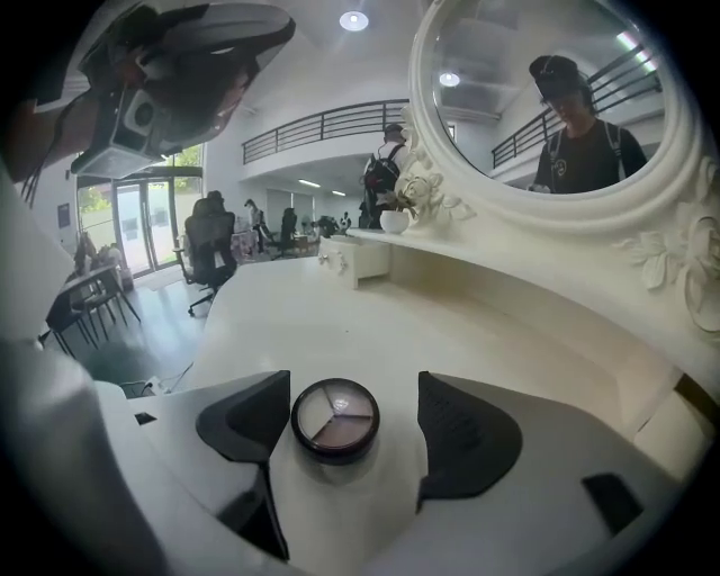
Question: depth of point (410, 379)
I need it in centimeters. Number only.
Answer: 12.1

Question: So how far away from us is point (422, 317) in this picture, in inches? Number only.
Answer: 8.2

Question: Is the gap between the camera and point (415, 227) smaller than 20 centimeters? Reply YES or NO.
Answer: NO

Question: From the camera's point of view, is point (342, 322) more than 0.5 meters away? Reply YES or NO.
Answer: NO

